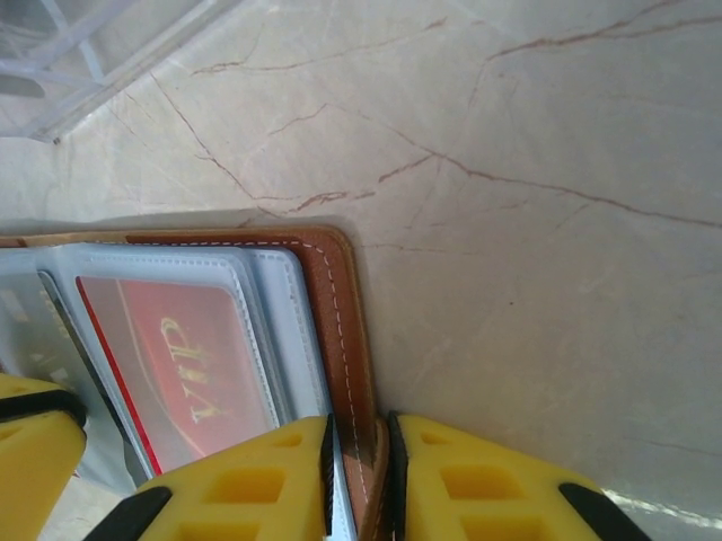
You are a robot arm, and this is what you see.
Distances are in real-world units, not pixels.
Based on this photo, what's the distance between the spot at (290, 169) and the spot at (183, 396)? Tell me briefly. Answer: Roughly 6.5 centimeters.
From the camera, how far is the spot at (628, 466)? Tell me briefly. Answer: The camera is 7.2 centimeters from the spot at (628, 466).
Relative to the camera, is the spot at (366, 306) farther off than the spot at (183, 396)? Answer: no
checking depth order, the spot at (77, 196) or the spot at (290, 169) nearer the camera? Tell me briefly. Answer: The spot at (290, 169) is nearer the lens.
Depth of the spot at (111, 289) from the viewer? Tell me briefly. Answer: Around 10.5 centimeters.
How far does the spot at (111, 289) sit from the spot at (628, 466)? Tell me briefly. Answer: Approximately 11.1 centimeters.
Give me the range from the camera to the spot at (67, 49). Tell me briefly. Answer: Close to 9.3 centimeters.
